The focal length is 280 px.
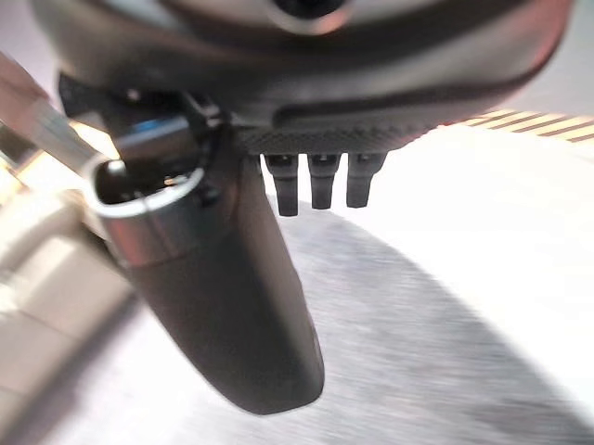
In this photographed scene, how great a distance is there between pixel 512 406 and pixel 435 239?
0.871 ft

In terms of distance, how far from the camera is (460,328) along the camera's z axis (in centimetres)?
38.8

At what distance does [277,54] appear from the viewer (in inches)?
1.95

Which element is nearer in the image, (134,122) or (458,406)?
(134,122)

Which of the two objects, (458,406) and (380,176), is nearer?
(458,406)

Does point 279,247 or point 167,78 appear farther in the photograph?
point 279,247

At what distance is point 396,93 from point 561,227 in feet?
1.67

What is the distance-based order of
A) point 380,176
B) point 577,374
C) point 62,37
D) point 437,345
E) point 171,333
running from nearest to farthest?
point 62,37
point 171,333
point 577,374
point 437,345
point 380,176

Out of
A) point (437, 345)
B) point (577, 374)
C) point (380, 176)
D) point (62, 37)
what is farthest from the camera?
point (380, 176)

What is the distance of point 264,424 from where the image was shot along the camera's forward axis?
45.9cm

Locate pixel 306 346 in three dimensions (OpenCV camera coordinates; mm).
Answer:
(4, 40, 98)

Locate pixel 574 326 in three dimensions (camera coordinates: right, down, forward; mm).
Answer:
(333, 112, 325)

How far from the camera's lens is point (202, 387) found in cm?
59.8

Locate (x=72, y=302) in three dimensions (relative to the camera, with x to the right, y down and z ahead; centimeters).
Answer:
(-71.3, 22.6, 89.2)

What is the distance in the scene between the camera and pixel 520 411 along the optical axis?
11.98 inches

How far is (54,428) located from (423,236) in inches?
45.03

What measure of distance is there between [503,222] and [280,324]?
51.1 centimetres

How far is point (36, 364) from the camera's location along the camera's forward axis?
0.86 metres

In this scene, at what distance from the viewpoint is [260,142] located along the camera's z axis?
0.06 metres

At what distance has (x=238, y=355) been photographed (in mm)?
80

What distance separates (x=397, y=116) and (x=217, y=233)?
0.05 m

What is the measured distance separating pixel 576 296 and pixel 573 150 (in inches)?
11.20

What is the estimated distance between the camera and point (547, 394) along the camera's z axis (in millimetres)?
301
